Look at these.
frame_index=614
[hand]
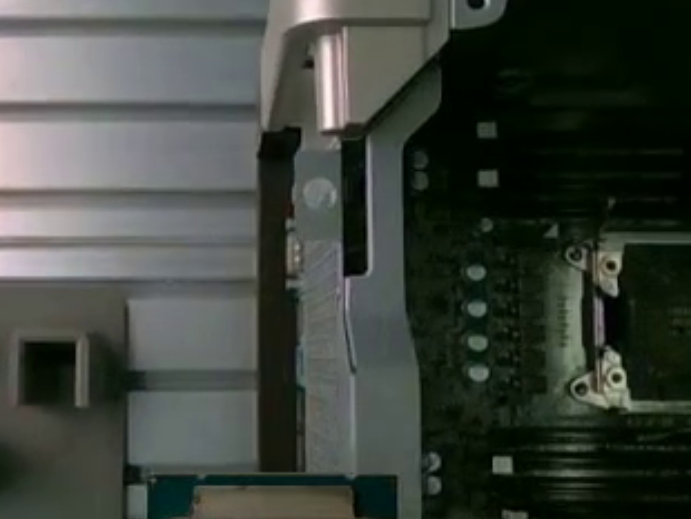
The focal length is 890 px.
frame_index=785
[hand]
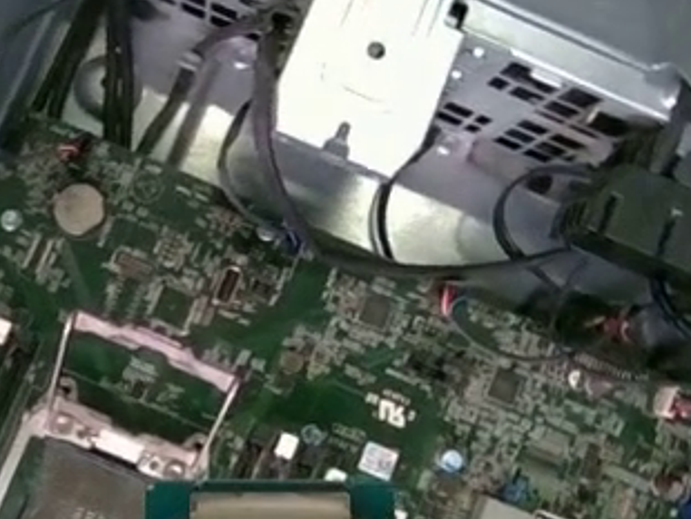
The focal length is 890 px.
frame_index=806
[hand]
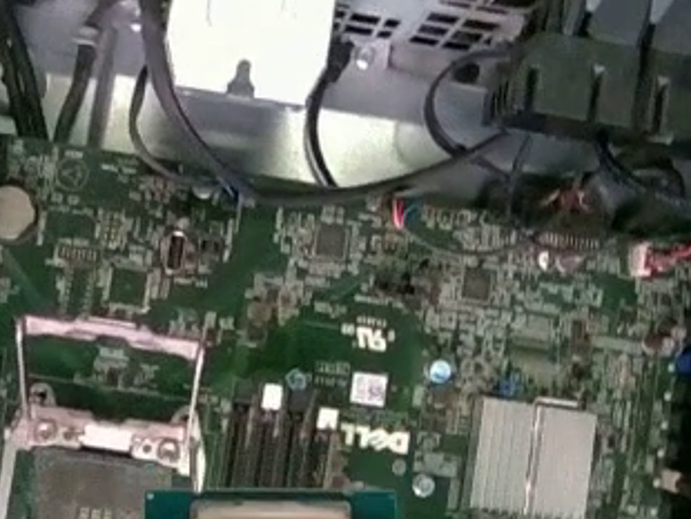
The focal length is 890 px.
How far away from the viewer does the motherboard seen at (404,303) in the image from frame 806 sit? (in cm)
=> 34.6
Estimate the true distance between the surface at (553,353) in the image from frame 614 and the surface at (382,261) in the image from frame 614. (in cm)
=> 16.7
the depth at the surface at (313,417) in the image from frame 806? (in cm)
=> 32.7
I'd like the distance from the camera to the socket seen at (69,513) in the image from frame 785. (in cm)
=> 32.3
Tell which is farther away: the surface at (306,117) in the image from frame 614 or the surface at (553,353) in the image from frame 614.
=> surface at (553,353) in the image from frame 614
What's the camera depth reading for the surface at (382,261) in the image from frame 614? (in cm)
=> 23.8
